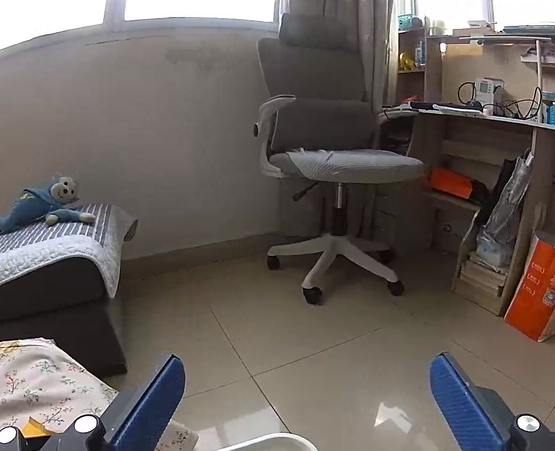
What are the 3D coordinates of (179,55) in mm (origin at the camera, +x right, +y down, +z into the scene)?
(-410, -704, 1142)

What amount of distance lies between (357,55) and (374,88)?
0.618 feet

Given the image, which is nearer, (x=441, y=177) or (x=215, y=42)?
(x=215, y=42)

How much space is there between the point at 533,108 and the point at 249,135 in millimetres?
1223

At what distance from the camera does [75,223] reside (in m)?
0.758

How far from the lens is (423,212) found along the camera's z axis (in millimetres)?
1444

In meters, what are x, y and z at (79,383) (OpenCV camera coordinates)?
(-0.335, 0.240, 0.404)

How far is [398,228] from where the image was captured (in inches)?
55.15

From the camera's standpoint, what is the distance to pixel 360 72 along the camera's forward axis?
4.310 feet

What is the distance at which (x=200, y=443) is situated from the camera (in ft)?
1.781

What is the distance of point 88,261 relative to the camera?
0.612m

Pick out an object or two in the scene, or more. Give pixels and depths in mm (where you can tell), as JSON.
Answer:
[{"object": "desk", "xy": [491, 150], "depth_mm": 1151}, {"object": "orange bag", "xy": [545, 289], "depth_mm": 741}, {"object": "grey office chair", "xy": [334, 160], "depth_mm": 909}, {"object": "yellow wrapper", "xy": [34, 428]}]

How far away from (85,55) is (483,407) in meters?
1.426

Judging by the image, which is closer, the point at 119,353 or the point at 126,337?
the point at 119,353

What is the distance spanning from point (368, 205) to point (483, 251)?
610mm

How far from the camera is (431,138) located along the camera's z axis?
1335 millimetres

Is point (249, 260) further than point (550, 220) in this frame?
Yes

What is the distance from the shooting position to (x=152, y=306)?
1.079 metres
